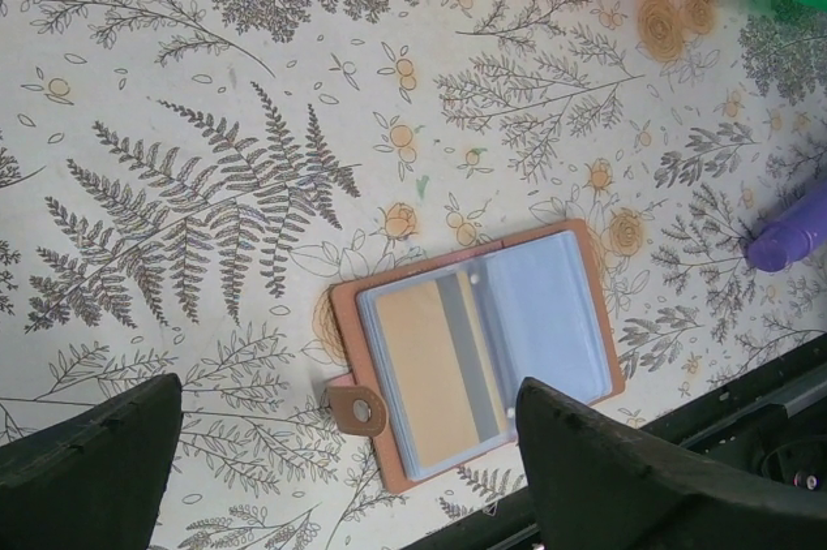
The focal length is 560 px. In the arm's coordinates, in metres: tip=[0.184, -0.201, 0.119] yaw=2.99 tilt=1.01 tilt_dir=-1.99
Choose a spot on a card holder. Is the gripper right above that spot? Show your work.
Card holder: pixel (462, 322)
Going straight down, the gripper lands at: (253, 380)
Gap right in the image ≈ 0.102 m
Gap up in the image ≈ 0.029 m
Image right, in the arm's axes = (cos(yaw), sin(yaw)) = (cos(2.99), sin(2.99)) = (-0.989, 0.151)
Image up, in the arm's axes = (-sin(yaw), cos(yaw)) = (-0.151, -0.989)
Move = gap right × image right + gap up × image up = 0.102 × (-0.989, 0.151) + 0.029 × (-0.151, -0.989) = (-0.105, -0.013) m
New position = tip + move = (0.184, -0.201) + (-0.105, -0.013) = (0.079, -0.214) m
Length of the move = √((-0.105)² + (-0.013)²) = 0.106 m
Lined up (within 0.02 m)? 0.106 ≥ 0.02, so no
